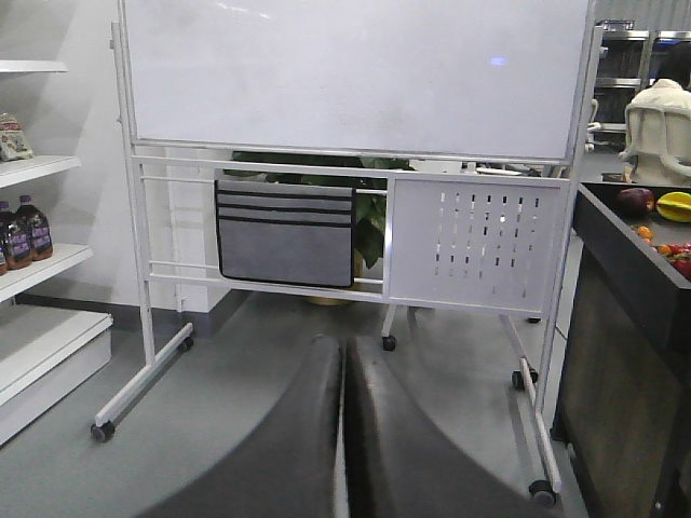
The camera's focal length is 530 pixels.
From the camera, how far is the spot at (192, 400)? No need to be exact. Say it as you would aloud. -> One hundred seventy-three centimetres
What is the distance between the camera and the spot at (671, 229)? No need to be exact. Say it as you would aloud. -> One hundred twenty-five centimetres
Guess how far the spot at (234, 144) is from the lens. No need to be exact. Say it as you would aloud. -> One hundred forty-six centimetres
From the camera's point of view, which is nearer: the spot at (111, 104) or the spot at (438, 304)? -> The spot at (438, 304)
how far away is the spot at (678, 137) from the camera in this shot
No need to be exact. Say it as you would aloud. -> Two hundred sixty-two centimetres
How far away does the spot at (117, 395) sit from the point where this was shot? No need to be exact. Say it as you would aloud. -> One hundred sixty-one centimetres
